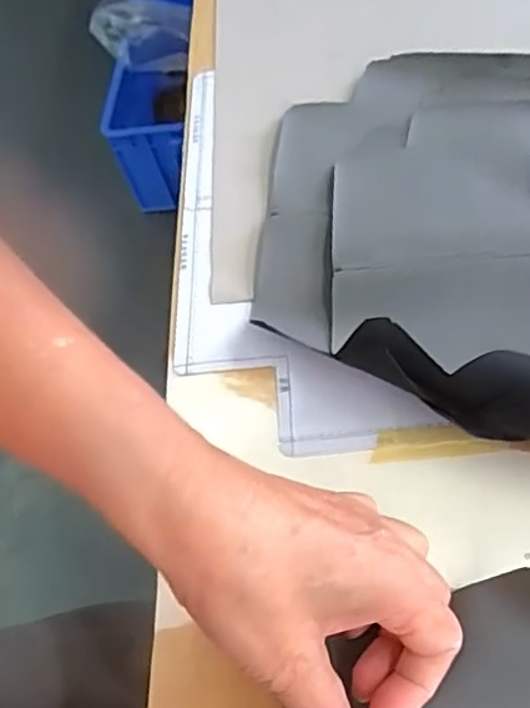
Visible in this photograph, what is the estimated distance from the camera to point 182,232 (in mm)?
446

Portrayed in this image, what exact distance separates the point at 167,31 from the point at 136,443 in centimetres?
158.4

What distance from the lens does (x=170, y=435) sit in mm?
225

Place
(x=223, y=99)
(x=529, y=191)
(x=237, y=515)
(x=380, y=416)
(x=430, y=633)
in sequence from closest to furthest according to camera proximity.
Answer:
(x=237, y=515)
(x=430, y=633)
(x=380, y=416)
(x=529, y=191)
(x=223, y=99)

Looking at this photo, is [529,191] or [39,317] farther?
[529,191]

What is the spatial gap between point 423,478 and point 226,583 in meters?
0.144

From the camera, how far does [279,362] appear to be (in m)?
0.375

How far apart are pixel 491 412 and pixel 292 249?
162mm

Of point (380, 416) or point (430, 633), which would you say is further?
point (380, 416)

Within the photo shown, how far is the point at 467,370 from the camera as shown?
309 millimetres

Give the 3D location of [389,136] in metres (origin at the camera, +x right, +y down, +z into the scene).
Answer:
(0.083, -0.138, 0.466)

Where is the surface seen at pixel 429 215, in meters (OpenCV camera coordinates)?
(0.097, -0.079, 0.408)

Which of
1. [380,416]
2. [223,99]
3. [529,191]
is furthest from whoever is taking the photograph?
[223,99]

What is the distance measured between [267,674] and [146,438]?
87mm

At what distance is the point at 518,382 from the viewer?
0.298 m

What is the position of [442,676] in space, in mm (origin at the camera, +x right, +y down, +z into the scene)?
(67, 123, 246)

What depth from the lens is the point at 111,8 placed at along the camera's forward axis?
156.4cm

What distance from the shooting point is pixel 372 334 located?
0.327 metres

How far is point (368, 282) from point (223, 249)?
0.312ft

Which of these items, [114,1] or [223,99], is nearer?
[223,99]

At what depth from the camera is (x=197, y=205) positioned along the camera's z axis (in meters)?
0.458

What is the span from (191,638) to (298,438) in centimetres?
10.6

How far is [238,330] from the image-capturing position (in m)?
0.392
